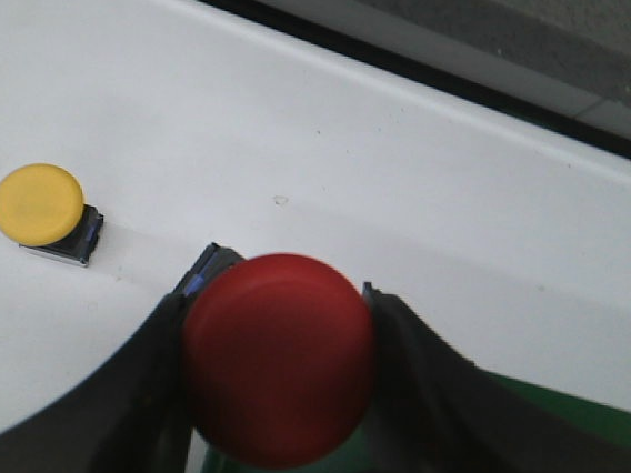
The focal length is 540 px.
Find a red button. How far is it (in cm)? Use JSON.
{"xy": [279, 335], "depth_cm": 10.2}
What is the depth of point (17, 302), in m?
0.298
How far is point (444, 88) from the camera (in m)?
0.384
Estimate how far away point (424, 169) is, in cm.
36.4
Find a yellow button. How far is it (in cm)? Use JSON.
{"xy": [37, 207], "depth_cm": 24.1}
